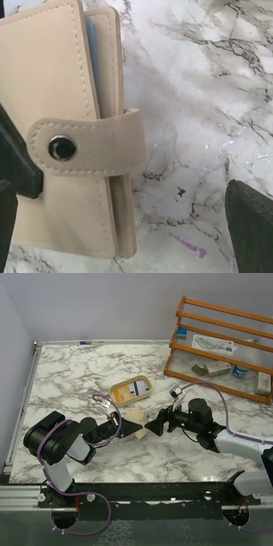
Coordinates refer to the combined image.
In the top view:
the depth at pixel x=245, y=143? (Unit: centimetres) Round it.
24cm
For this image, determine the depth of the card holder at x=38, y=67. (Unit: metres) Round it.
0.16m
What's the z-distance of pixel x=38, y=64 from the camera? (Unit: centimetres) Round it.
16cm
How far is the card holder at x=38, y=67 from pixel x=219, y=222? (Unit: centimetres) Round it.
14cm
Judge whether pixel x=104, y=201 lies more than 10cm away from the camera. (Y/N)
Y
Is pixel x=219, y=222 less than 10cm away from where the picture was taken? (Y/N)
N
